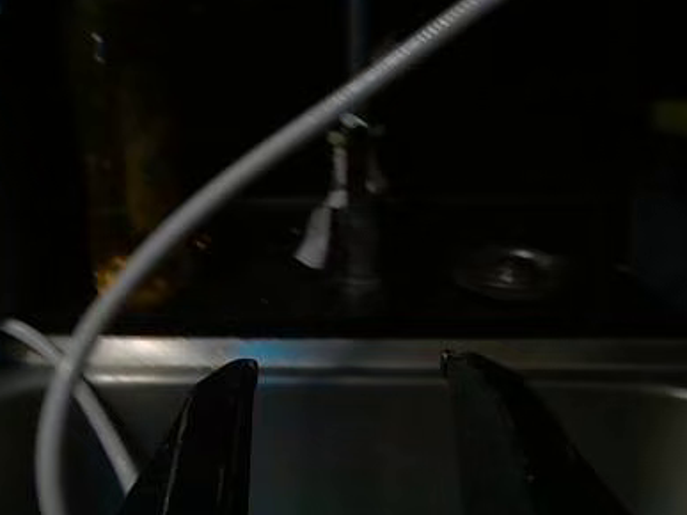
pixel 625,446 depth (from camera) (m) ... 0.407
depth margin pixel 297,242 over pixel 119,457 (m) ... 0.094
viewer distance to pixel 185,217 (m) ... 0.337
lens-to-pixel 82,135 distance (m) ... 0.431
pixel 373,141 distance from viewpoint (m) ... 0.426
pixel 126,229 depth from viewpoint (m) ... 0.448
